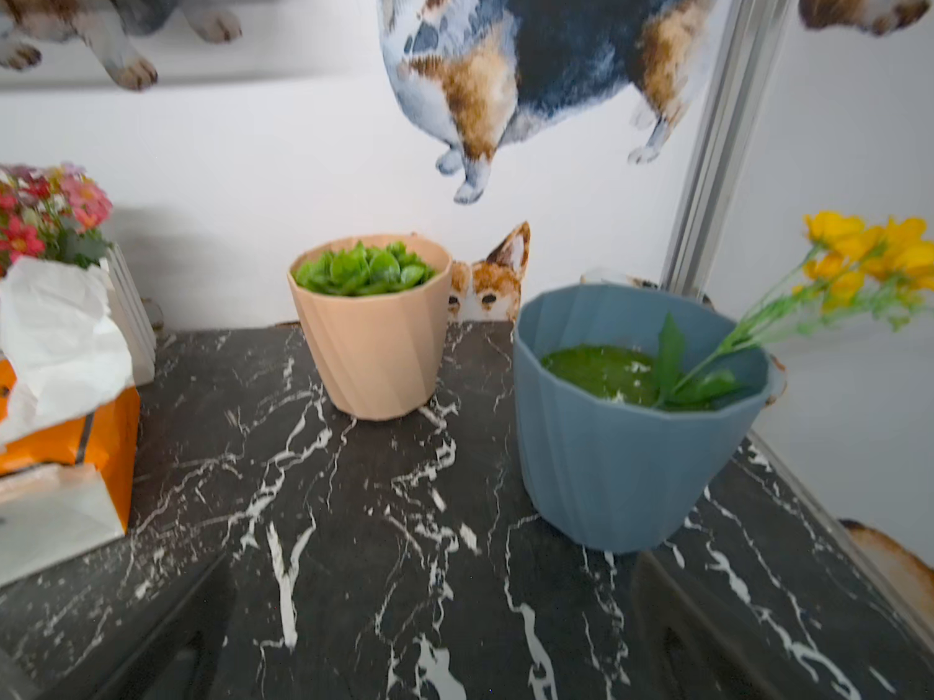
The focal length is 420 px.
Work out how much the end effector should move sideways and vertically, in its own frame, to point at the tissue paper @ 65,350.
25 cm to the left, then 5 cm down.
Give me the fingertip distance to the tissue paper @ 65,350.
31 cm.
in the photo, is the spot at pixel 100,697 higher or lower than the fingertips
Lower.
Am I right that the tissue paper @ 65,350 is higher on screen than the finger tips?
Yes.
